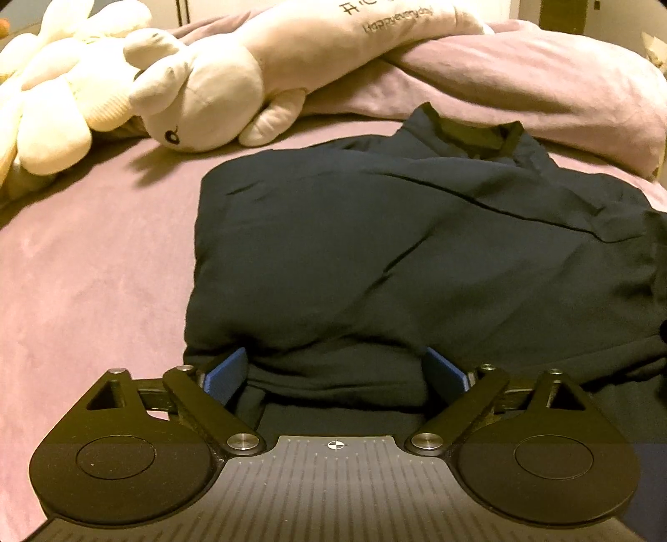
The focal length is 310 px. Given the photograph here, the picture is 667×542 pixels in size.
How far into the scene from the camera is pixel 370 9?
0.306 metres

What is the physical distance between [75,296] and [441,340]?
0.294 meters

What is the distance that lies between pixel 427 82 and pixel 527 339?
400mm

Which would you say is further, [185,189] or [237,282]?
[185,189]

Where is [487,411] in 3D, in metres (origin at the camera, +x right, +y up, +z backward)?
(0.042, -0.037, -0.074)

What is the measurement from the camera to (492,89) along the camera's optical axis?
0.343 m

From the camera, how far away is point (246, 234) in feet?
0.548

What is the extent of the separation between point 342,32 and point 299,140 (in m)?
0.161

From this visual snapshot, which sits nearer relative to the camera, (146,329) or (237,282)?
(237,282)

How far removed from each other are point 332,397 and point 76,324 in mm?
219

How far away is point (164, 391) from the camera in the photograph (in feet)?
0.273

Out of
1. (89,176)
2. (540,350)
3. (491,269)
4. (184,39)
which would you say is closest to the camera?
(540,350)

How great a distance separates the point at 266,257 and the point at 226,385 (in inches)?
2.74

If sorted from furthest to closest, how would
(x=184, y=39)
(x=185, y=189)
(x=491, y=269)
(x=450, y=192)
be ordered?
(x=184, y=39) → (x=185, y=189) → (x=450, y=192) → (x=491, y=269)

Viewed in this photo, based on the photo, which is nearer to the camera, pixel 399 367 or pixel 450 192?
pixel 399 367

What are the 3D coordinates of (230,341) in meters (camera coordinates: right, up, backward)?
(-0.049, -0.030, -0.141)

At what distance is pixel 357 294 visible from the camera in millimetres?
150

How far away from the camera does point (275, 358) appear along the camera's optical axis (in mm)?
141

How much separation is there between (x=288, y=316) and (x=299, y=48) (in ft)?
1.156

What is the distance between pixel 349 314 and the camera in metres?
0.145

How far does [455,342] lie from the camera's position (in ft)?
0.459

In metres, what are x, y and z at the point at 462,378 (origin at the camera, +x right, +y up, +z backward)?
(0.044, -0.035, -0.099)

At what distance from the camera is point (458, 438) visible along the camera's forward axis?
63 mm
